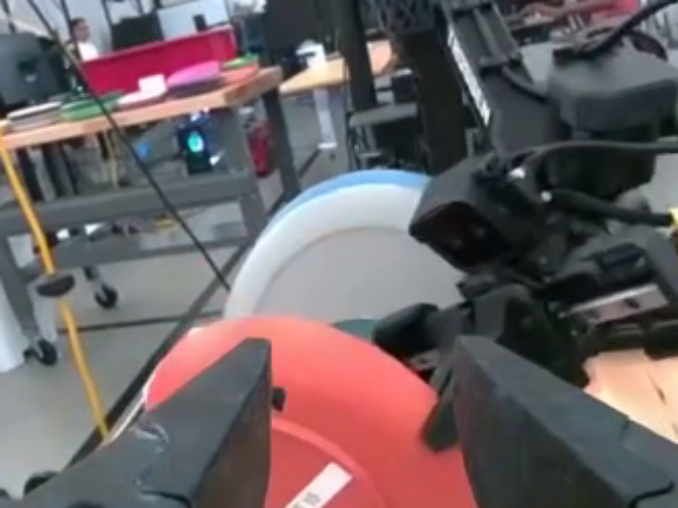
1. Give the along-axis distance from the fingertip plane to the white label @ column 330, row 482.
In the gripper's forward direction, the gap from the tips to the white label @ column 330, row 482 measures 6.9 in.
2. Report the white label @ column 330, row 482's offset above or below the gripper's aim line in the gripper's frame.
The up/down offset of the white label @ column 330, row 482 from the tool axis, in gripper coordinates, is 6.4 in down.
